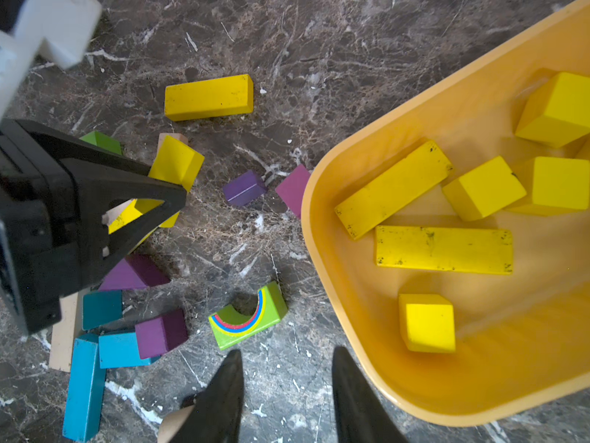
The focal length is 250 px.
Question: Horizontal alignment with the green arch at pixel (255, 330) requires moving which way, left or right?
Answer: Left for the green arch at pixel (255, 330).

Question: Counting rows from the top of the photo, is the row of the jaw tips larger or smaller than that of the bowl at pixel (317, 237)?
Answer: The row number is larger for the jaw tips.

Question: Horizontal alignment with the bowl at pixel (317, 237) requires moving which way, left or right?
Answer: Right for the bowl at pixel (317, 237).

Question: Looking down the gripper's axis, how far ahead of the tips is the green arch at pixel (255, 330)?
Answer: 7.8 cm forward.

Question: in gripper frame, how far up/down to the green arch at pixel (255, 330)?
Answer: It's 7.5 cm down in the gripper's frame.

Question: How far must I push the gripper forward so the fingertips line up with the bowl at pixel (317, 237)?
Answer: Estimated 8.0 cm.

